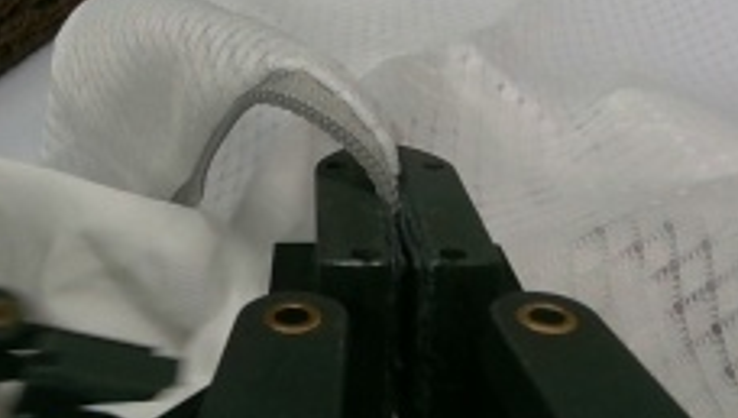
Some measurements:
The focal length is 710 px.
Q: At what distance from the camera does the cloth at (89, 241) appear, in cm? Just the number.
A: 16.7
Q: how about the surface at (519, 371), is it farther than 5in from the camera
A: no
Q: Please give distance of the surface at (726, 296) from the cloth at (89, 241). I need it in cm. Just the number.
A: 14.9
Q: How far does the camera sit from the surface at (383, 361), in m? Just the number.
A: 0.083
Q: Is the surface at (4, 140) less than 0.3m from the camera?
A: yes
